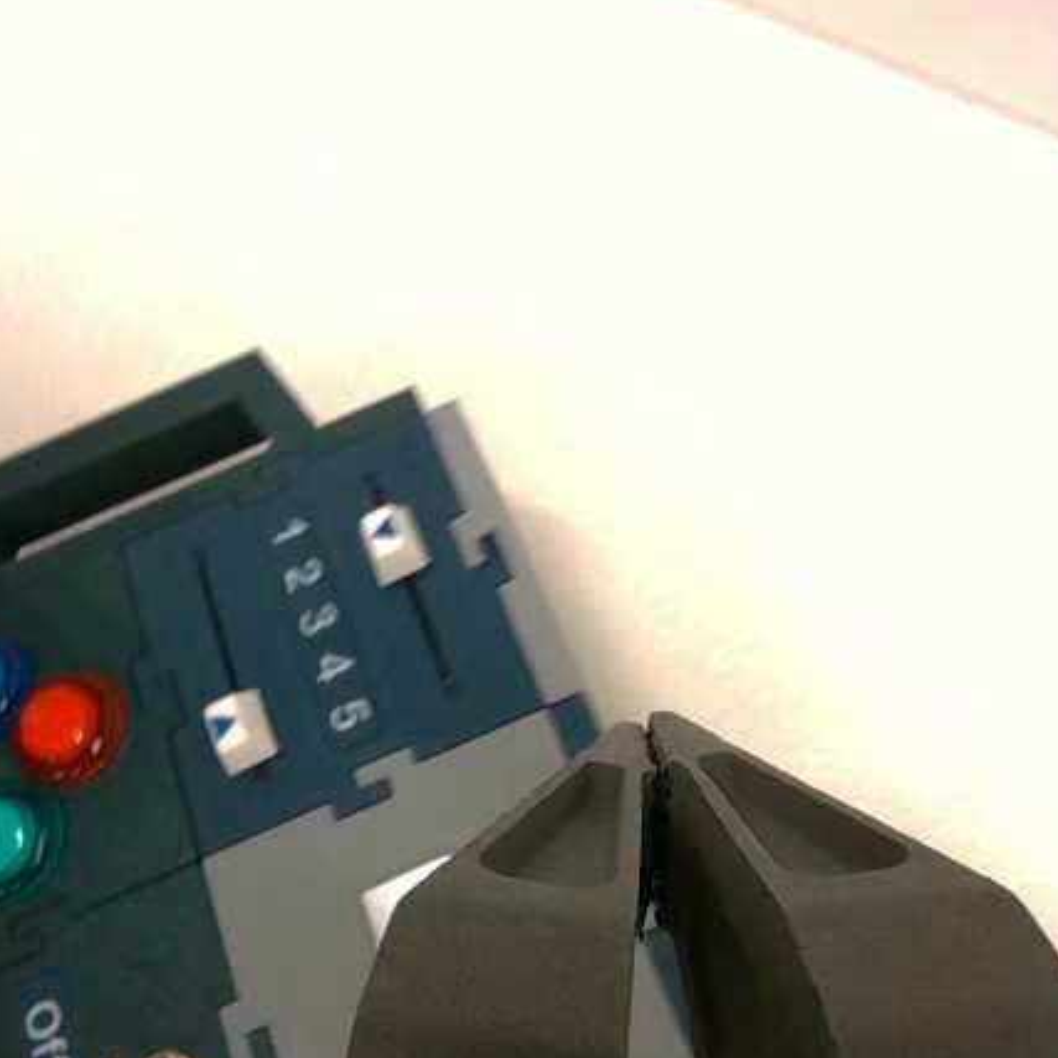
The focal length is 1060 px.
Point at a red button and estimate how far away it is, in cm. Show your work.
Pixel: (68, 724)
Opposite edges: (45, 782), (91, 678)
Span in pixels = sqrt((91 - 45)**2 + (782 - 678)**2) = 114 px
Physical span ~ 3.0 cm
Depth = focal length * physical span / span in pixels = 1060 * 3.0 / 114 = 27.9 cm
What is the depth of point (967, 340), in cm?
39.5
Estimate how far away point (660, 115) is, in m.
0.454
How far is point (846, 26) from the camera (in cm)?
44.0
